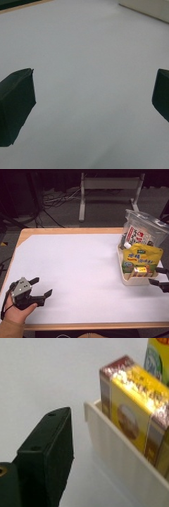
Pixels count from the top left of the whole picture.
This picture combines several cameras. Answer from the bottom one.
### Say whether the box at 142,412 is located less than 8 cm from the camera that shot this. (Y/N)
N

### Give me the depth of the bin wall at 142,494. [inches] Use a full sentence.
The bin wall at 142,494 appears at a camera distance of 7.7 in.

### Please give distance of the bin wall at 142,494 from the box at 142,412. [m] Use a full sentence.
The distance separating the bin wall at 142,494 and the box at 142,412 is roughly 0.082 m.

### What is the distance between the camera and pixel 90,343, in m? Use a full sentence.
Relative to the camera, pixel 90,343 sits at a depth of 0.370 m.

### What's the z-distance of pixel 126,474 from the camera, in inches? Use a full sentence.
Seen from the camera, pixel 126,474 lies at a depth of 7.9 in.

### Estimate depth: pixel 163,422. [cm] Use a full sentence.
From the viewpoint of this photo, pixel 163,422 is 13.6 cm away.

